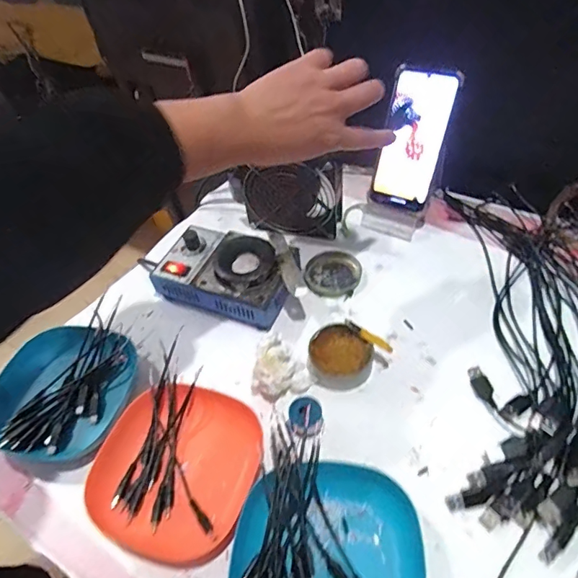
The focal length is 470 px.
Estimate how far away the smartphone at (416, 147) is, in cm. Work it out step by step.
Edges: (432, 70), (396, 207)
Physical span across the line of sight ≈ 17.2 cm
Apparent span = √((432 - 396)² + (207 - 70)²) = 142 px
Distance from the camera = focal length · physical span / apparent span = 470 · 17.2 / 142 = 56.9 cm
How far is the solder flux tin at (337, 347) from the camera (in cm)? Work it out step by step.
Edges: (308, 350), (373, 350)
Physical span across the line of sight ≈ 6.6 cm
Apparent span = 373 - 308 = 65 px
Distance from the camera = focal length · physical span / apparent span = 470 · 6.6 / 65 = 47.7 cm
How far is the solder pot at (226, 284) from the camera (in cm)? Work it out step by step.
Edges: (160, 259), (286, 299)
Physical span across the line of sight ≈ 15.2 cm
Apparent span = √((286 - 160)² + (299 - 259)²) = 132 px
Distance from the camera = focal length · physical span / apparent span = 470 · 15.2 / 132 = 54.1 cm
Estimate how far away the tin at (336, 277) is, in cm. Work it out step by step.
Edges: (303, 274), (362, 274)
Physical span across the line of sight ≈ 7.1 cm
Apparent span = 362 - 303 = 59 px
Distance from the camera = focal length · physical span / apparent span = 470 · 7.1 / 59 = 56.6 cm
